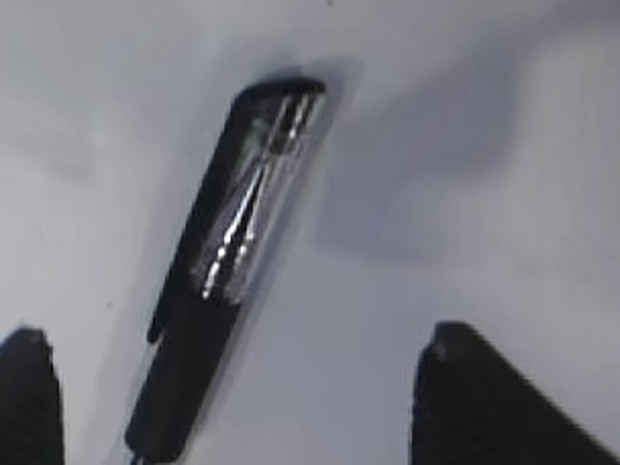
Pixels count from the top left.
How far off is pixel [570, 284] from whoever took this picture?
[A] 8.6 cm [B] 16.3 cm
[B]
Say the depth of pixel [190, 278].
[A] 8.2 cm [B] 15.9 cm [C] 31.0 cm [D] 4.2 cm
[B]
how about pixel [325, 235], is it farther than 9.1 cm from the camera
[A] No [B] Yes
[B]
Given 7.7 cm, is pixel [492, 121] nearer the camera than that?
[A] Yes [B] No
[B]
